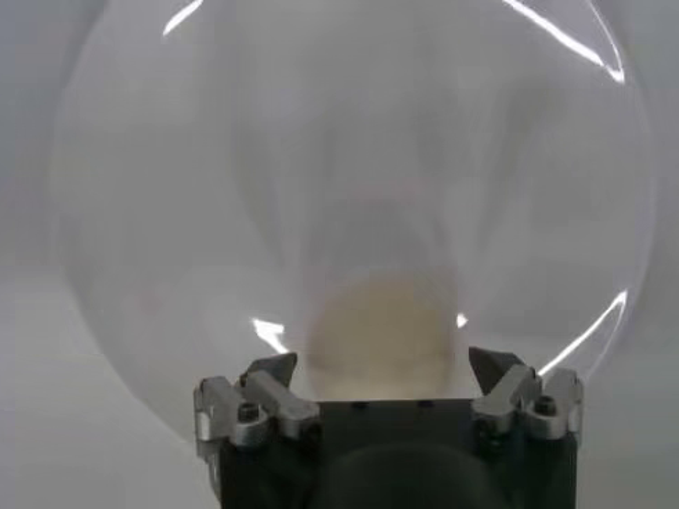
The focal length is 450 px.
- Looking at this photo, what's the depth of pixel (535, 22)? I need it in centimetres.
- 23 centimeters.
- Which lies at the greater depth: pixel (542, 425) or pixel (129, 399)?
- Pixel (129, 399) sits farther back.
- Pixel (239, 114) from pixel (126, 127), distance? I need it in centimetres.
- It comes to 6 centimeters.
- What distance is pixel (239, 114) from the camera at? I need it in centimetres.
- 26 centimeters.
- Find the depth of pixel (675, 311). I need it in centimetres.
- About 25 centimeters from the camera.
